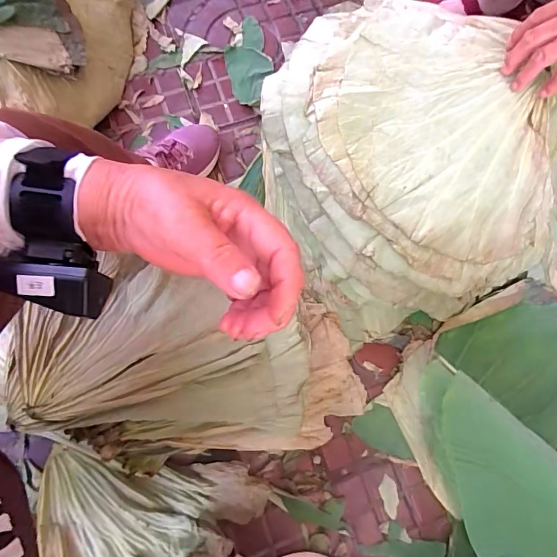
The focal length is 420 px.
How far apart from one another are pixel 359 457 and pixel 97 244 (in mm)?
554

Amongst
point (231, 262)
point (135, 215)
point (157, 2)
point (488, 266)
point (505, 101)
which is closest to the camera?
point (231, 262)

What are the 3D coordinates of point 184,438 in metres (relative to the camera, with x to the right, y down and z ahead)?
(-0.126, 0.211, 0.572)

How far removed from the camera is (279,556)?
2.068 feet

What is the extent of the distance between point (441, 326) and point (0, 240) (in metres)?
0.62

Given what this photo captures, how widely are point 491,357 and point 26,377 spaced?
669 mm

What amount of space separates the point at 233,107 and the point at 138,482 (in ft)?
2.12

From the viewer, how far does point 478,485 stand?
0.41m

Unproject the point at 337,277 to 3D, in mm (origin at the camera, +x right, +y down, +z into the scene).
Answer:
(84, -4, 622)

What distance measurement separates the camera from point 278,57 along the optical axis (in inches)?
31.31

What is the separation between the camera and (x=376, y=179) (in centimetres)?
56.9

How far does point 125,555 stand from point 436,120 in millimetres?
719

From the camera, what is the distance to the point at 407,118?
559 millimetres

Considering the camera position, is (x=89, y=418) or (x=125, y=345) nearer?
(x=89, y=418)

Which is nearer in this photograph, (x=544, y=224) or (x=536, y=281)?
(x=544, y=224)

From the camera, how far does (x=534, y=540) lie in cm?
37.0

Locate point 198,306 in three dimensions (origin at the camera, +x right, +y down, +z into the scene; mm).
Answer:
(-116, 38, 611)

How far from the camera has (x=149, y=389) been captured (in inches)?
21.47

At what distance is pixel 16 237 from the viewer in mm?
250

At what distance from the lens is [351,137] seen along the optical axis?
57.0 cm

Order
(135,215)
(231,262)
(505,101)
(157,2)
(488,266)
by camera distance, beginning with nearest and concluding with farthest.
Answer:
(231,262) → (135,215) → (505,101) → (488,266) → (157,2)

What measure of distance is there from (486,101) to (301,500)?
600mm

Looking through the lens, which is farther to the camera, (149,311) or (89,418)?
(149,311)
